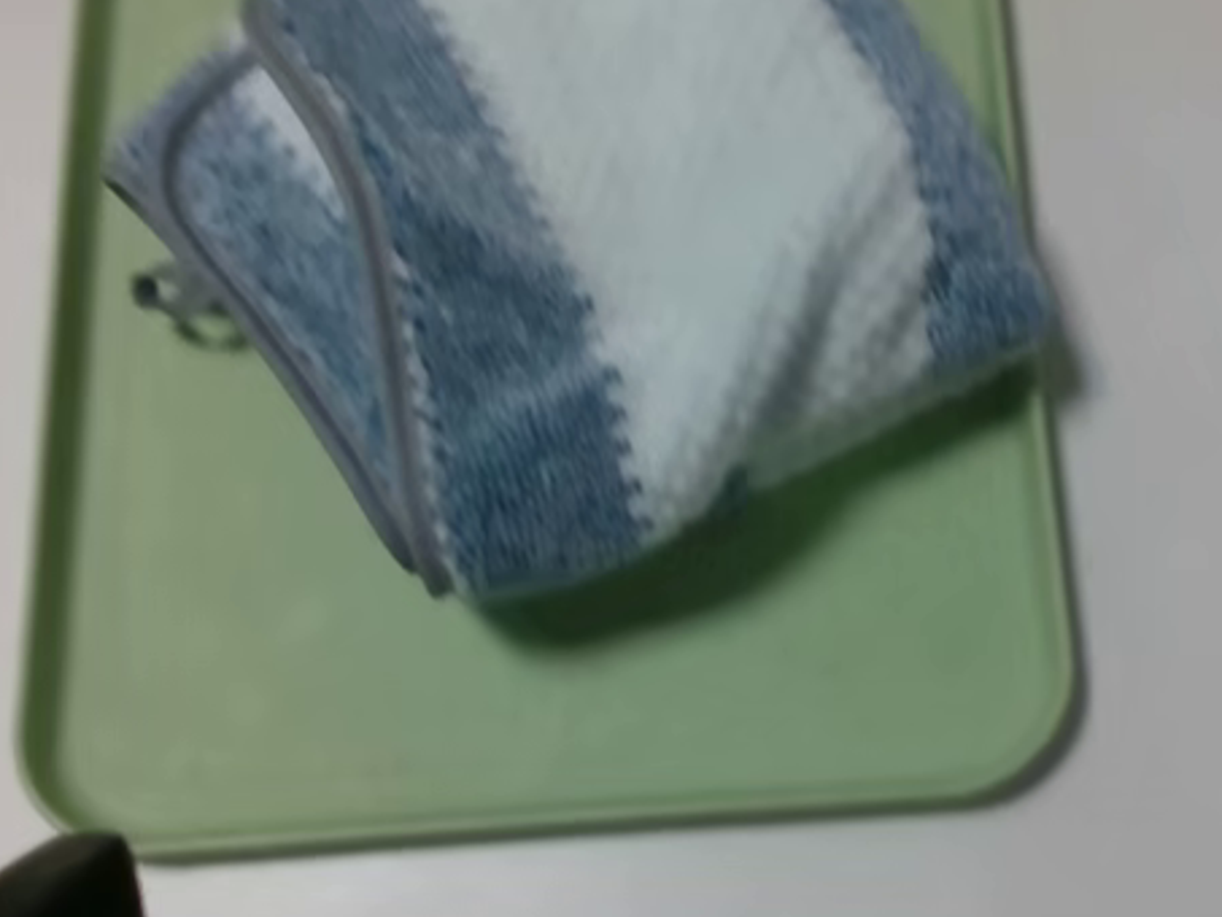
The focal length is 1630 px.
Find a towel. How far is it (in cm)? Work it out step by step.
Position in the image: (600, 203)
Edges: (269, 357), (914, 25)
Apparent size = √((914 - 269)² + (357 - 25)²) = 725 px
Actual size ≈ 18.0 cm
Depth = focal length × actual size / apparent size = 1630 × 18.0 / 725 = 40.5 cm
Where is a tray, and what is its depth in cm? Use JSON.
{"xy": [246, 689], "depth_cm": 43.3}
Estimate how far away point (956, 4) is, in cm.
47.6
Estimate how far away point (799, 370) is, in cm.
39.1
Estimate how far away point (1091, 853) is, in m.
0.41
